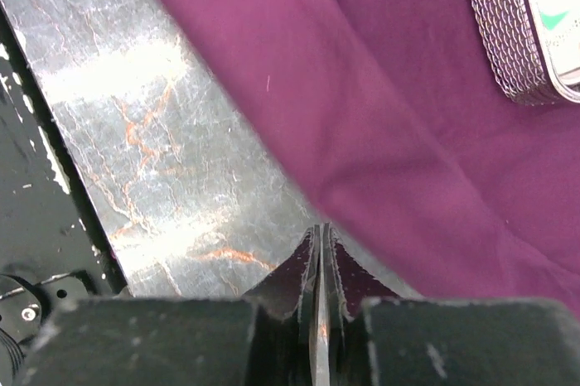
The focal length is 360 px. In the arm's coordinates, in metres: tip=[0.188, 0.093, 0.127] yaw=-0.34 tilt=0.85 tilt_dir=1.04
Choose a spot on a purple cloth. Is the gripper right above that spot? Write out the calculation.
Purple cloth: pixel (505, 199)
Spot straight below the gripper: (289, 206)
Gap right in the image ≈ 0.179 m
Gap up in the image ≈ 0.003 m
Image right, in the arm's axes = (cos(yaw), sin(yaw)) = (cos(-0.34), sin(-0.34)) = (0.943, -0.333)
Image up, in the arm's axes = (-sin(yaw), cos(yaw)) = (0.333, 0.943)
Move = gap right * image right + gap up * image up = 0.179 * (0.943, -0.333) + 0.003 * (0.333, 0.943) = (0.170, -0.057) m
New position = tip + move = (0.188, 0.093) + (0.170, -0.057) = (0.358, 0.036) m
Distance to move = sqrt(0.170^2 + (-0.057)^2) = 0.179 m
Lined up (within 0.02 m)? 0.179 >= 0.02, so no
